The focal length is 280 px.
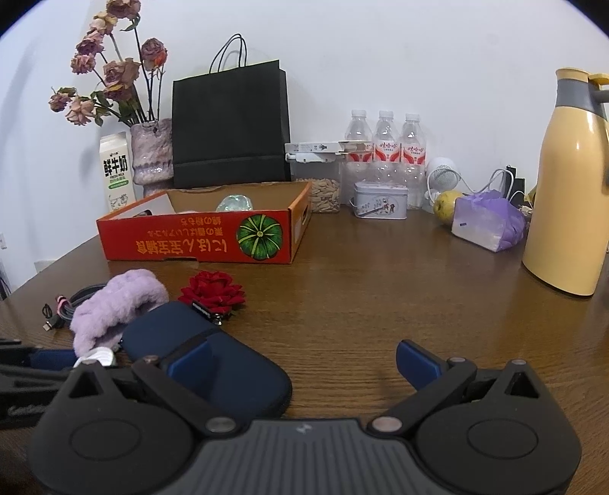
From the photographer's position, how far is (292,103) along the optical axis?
569 mm

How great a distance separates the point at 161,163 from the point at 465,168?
718 millimetres

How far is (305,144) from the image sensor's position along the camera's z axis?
0.51 meters

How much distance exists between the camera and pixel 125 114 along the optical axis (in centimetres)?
48.3

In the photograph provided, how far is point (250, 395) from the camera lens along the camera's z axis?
14.4cm

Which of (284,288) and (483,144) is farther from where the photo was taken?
(483,144)

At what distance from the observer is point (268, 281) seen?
12.39 inches

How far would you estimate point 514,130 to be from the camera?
1.674 ft

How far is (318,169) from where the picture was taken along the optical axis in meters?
0.54

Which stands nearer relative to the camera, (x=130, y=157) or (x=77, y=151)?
(x=130, y=157)

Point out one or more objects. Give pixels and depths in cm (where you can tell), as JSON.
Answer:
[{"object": "yellow thermos", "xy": [567, 183]}, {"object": "tin", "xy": [381, 200], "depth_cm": 51.7}, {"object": "black paper bag", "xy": [230, 126], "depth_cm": 50.0}, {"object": "purple tissue pack", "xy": [489, 221], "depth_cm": 37.5}]

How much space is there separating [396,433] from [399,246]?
0.38m

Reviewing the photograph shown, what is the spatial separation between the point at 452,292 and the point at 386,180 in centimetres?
37.3

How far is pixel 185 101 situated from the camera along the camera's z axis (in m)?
0.48

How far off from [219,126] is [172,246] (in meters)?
0.30

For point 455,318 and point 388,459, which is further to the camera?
point 455,318

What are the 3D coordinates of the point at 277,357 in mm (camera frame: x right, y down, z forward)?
(-22, 63, 208)

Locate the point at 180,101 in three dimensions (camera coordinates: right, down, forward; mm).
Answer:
(-270, -373, 481)
